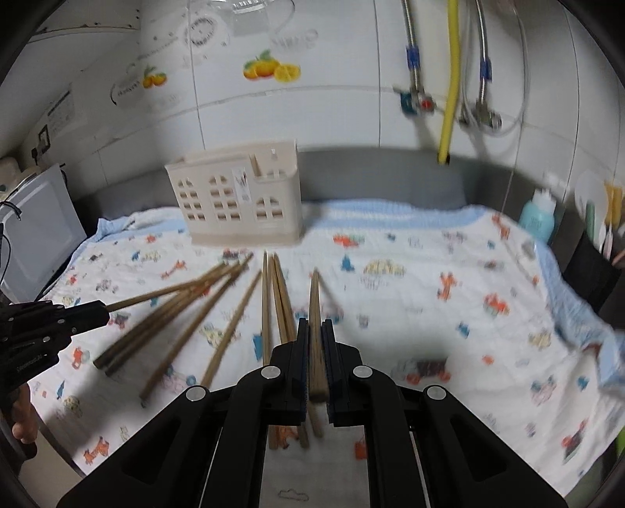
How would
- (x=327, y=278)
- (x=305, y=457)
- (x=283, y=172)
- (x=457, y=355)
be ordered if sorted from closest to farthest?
(x=305, y=457) → (x=457, y=355) → (x=327, y=278) → (x=283, y=172)

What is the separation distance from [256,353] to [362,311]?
11.8 centimetres

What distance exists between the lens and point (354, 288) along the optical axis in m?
0.28

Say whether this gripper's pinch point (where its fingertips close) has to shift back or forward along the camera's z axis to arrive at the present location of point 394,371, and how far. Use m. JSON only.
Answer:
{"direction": "forward", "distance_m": 0.063}

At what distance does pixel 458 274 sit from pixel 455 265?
0.058 feet

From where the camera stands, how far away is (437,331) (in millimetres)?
217

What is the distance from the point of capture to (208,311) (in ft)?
0.85

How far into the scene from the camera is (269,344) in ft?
0.72

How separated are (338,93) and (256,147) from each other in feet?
0.57

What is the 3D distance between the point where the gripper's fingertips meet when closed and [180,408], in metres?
0.09

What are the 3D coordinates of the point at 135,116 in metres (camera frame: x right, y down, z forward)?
(-0.379, -0.320, 0.334)

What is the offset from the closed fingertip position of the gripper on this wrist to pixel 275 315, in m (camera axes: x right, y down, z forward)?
(-0.040, 0.016, 0.122)

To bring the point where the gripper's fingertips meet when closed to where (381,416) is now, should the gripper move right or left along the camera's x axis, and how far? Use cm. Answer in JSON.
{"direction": "right", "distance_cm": 1.7}

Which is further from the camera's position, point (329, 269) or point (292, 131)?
point (292, 131)

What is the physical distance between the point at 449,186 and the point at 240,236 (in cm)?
39.0

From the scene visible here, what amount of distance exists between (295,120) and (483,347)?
43.1 centimetres

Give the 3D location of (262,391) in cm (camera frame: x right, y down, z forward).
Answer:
(-1.5, 3.7, 6.2)

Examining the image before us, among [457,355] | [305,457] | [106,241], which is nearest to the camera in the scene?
[305,457]

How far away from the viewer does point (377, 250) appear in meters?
0.33

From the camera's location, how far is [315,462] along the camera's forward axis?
136 mm

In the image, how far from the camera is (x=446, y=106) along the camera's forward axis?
305mm

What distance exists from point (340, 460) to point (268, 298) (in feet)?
0.61

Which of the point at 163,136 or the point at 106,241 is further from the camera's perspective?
the point at 106,241

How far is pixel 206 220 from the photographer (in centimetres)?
33.5

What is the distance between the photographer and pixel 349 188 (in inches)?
16.36

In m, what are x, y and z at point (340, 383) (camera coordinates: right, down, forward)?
(0.009, 0.037, 0.069)

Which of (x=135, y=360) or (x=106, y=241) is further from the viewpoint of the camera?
(x=106, y=241)
